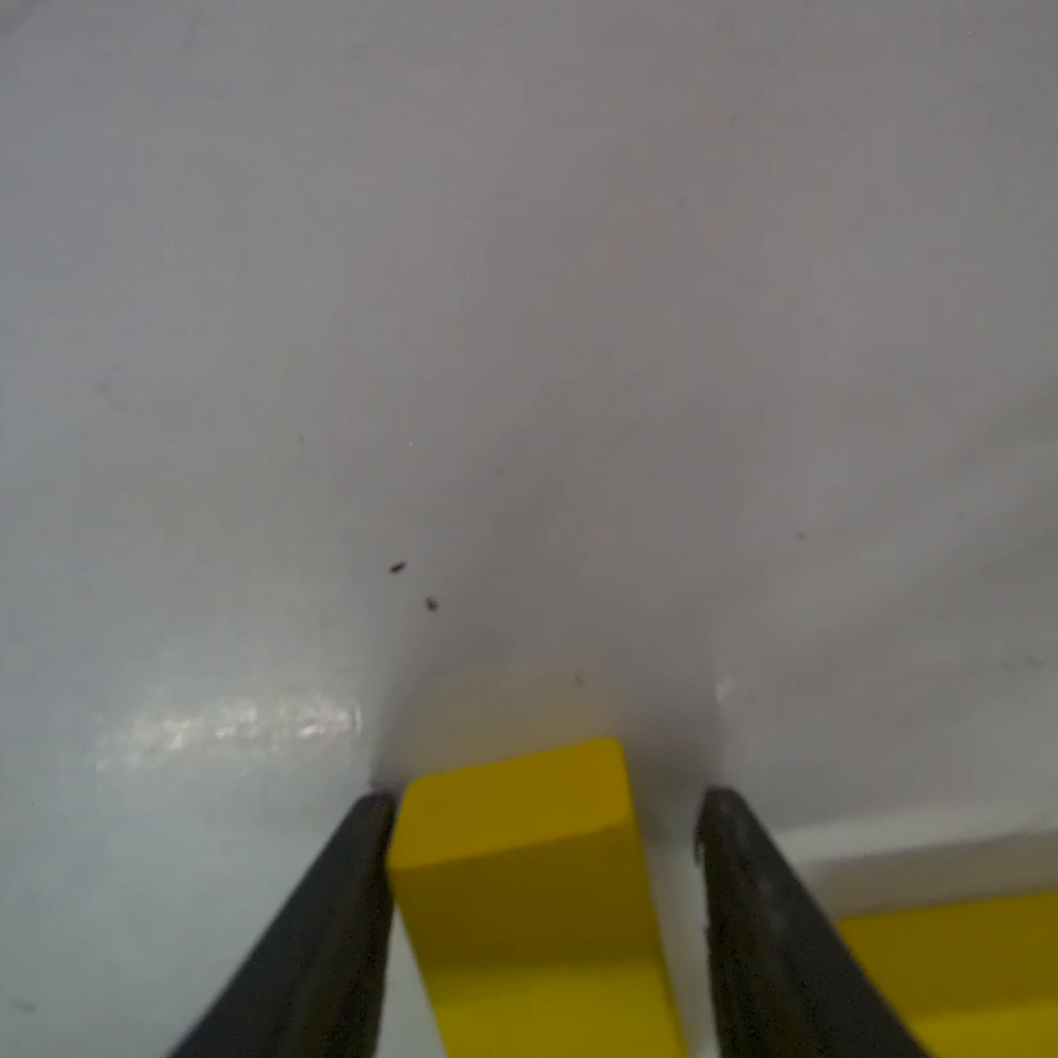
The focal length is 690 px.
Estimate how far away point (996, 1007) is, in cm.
9.0
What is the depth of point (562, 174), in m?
0.077
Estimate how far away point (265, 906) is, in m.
0.102
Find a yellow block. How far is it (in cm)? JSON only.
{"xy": [514, 859], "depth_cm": 8.0}
